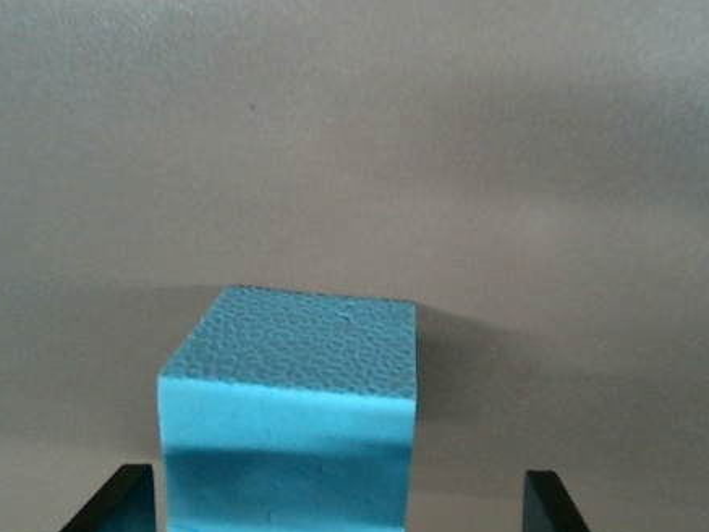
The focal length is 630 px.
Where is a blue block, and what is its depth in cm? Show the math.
Location: (288, 393)
Edges: (161, 433), (411, 454)
Size in pixels = sqrt((411 - 161)^2 + (454 - 433)^2) = 251 px
Physical size ≈ 5.6 cm
Distance = focal length * physical size / size in pixels = 630 * 5.6 / 251 = 14.1 cm
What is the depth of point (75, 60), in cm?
17.5
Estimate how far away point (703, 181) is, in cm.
17.5
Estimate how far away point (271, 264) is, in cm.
19.1
